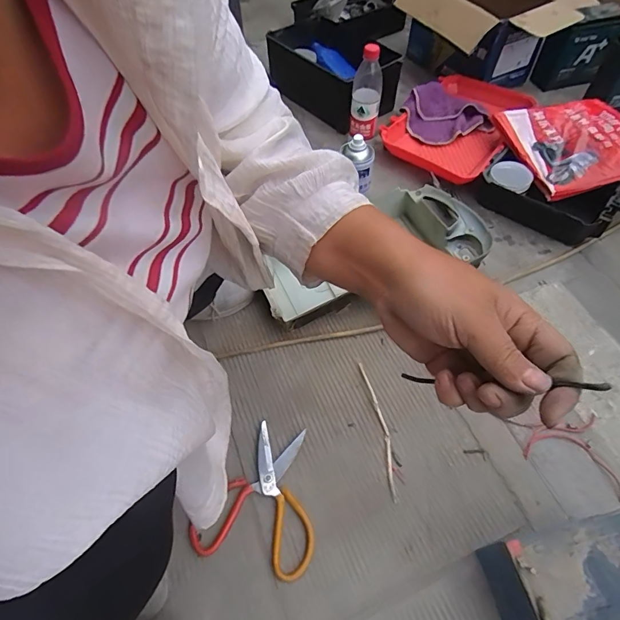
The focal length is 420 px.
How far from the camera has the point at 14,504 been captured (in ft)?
0.508

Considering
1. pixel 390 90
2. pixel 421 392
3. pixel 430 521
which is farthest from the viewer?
pixel 390 90

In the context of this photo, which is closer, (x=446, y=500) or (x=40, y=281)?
(x=40, y=281)

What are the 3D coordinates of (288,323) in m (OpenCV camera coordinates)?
(-0.035, 0.022, 0.681)

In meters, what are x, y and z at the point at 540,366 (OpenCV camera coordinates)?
(0.134, 0.033, 0.243)

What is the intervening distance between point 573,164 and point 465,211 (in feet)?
1.031

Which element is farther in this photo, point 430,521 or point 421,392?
point 421,392

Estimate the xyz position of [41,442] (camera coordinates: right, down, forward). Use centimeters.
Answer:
(-10.8, 5.3, 16.7)

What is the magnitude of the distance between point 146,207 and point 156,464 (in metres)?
0.145

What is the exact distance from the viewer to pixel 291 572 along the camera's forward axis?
0.521m

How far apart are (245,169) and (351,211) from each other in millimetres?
88

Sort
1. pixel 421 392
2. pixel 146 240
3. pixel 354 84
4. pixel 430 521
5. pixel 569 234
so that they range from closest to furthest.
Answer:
pixel 146 240
pixel 430 521
pixel 421 392
pixel 569 234
pixel 354 84

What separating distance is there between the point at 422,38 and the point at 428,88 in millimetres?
302

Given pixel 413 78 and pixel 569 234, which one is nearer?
pixel 569 234

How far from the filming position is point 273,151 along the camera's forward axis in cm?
33.2

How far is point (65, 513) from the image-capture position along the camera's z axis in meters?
0.167

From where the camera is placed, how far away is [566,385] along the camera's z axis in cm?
22.9

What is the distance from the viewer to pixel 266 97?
0.338 meters

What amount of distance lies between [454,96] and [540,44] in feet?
0.890

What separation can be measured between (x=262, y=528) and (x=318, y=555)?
0.080 metres

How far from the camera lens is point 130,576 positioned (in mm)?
251

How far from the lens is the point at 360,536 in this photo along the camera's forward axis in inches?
21.74

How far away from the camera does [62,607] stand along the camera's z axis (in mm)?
236
